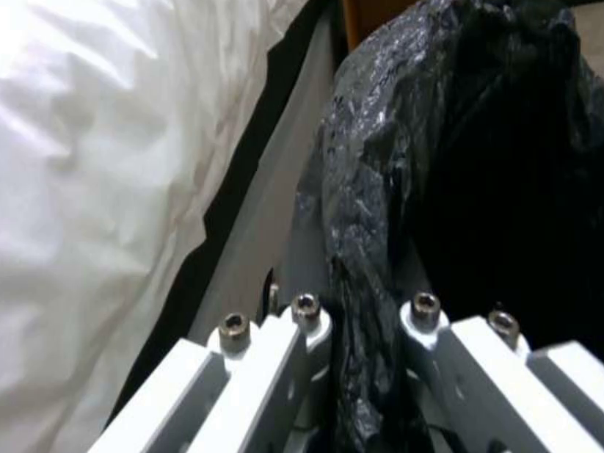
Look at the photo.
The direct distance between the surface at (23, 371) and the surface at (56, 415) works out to 4 centimetres.
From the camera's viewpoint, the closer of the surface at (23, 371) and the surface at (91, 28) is the surface at (23, 371).
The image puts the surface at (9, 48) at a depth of 26 centimetres.
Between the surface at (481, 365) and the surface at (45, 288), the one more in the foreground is the surface at (481, 365).
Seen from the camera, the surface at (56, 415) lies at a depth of 27 centimetres.
